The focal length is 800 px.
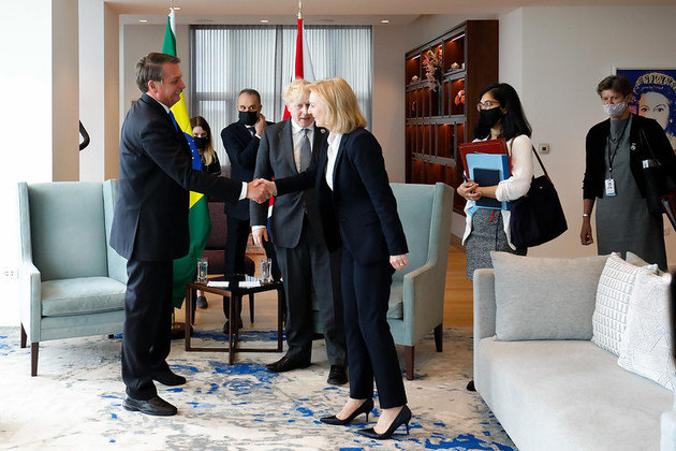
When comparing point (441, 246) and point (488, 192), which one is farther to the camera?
point (441, 246)

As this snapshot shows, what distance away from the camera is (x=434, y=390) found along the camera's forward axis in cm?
408

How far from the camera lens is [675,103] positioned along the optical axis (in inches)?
300

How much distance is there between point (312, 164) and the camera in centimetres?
412

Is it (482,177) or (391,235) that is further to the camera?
(482,177)

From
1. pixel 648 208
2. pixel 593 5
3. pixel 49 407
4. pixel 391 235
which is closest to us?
pixel 391 235

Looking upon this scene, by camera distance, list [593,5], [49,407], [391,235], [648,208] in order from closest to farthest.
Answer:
[391,235] → [49,407] → [648,208] → [593,5]

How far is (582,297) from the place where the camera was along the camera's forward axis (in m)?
3.44

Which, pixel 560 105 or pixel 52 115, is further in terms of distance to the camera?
pixel 560 105

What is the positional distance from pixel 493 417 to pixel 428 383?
22.8 inches

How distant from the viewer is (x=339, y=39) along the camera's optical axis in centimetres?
1270

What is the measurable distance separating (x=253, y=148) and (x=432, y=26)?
21.6 feet

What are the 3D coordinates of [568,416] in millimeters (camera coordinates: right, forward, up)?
(741, 2578, -613)

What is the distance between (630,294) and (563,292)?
1.29 ft

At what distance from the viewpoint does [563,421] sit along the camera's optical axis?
2551 mm

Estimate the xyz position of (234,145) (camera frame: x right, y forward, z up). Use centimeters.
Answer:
(-68, 522, 52)

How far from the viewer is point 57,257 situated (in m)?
4.85

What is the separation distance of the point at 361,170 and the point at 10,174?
3.28m

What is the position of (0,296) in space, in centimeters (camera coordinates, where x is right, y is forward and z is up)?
(-230, 545, -49)

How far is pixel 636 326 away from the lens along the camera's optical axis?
117 inches

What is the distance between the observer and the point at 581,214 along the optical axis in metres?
7.78

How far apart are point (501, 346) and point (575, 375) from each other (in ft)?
1.62

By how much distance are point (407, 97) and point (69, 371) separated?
9071 mm
